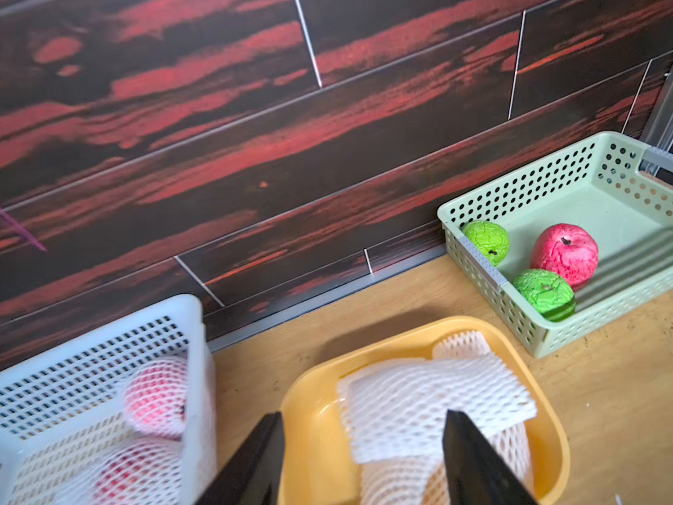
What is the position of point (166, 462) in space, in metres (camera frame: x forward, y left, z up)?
(0.307, 0.166, -0.193)

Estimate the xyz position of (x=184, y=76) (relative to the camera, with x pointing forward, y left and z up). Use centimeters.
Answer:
(25.7, 12.2, 13.3)

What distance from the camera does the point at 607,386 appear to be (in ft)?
0.947

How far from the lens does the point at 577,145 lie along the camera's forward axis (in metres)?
0.407

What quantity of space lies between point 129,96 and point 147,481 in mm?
323

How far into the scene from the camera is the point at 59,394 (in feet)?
1.314

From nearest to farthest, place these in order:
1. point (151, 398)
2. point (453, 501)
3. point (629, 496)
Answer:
point (453, 501), point (629, 496), point (151, 398)

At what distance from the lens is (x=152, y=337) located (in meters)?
0.401

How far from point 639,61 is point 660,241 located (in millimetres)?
222

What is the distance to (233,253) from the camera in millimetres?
383

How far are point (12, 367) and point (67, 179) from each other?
0.816ft

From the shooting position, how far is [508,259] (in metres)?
0.411

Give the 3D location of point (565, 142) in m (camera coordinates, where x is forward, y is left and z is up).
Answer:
(0.422, -0.337, 0.151)

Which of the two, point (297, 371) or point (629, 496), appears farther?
point (297, 371)

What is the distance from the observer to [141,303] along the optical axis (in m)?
0.396

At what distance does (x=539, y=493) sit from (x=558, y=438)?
4.1 centimetres

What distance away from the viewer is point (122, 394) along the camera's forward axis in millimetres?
348

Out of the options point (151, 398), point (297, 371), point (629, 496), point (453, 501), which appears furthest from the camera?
point (297, 371)

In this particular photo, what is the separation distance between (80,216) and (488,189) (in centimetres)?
46.8

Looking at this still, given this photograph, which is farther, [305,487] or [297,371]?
[297,371]

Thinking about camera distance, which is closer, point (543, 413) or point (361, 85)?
point (543, 413)

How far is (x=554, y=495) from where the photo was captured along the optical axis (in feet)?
0.676

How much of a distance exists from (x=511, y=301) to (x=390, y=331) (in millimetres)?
150
